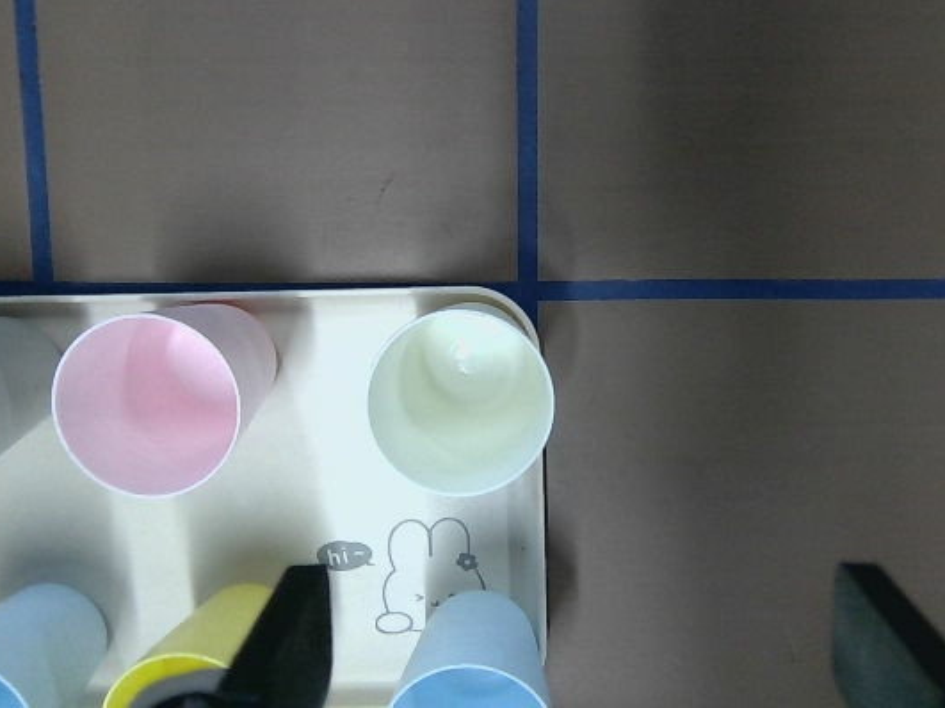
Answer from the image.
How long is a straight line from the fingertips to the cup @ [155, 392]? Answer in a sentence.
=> I estimate 11.0 inches.
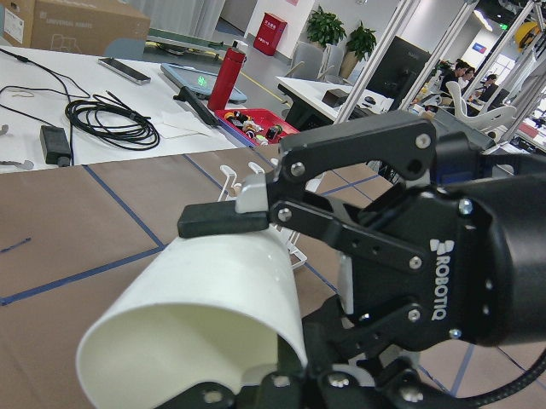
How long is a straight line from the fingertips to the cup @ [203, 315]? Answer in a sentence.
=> I estimate 2.1 inches.
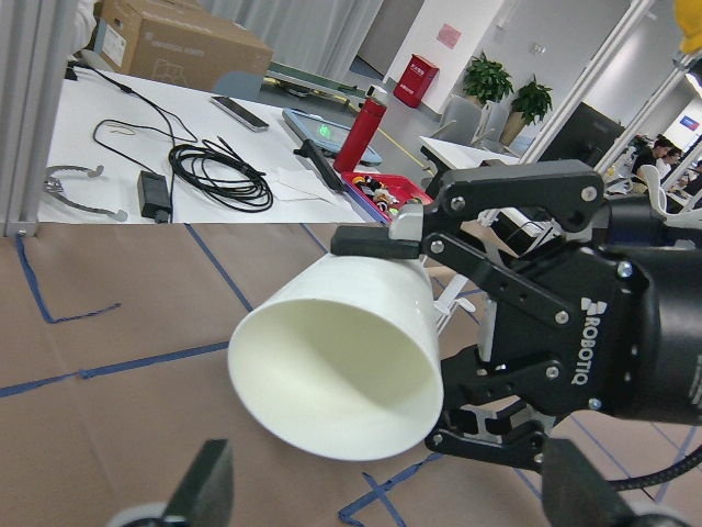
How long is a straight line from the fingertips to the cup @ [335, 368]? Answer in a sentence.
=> I estimate 2.9 inches.
